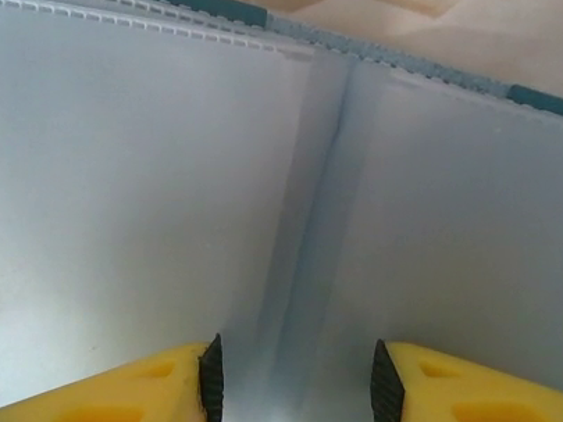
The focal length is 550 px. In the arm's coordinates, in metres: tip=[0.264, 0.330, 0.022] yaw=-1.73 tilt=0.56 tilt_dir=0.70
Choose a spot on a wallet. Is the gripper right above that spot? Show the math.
Wallet: pixel (114, 164)
Spot straight below the gripper: (305, 362)
Offset right in the image ≈ -0.025 m
Offset up in the image ≈ 0.035 m
Image right, in the arm's axes = (cos(yaw), sin(yaw)) = (cos(-1.73), sin(-1.73)) = (-0.159, -0.987)
Image up, in the arm's axes = (-sin(yaw), cos(yaw)) = (0.987, -0.159)
Move = offset right × image right + offset up × image up = -0.025 × (-0.159, -0.987) + 0.035 × (0.987, -0.159) = (0.039, 0.019) m
Target = tip + move = (0.264, 0.330) + (0.039, 0.019) = (0.303, 0.349) m
Distance to move = √(0.039² + 0.019²) = 0.043 m
Lined up (within 0.02 m)? 0.043 ≥ 0.02, so no
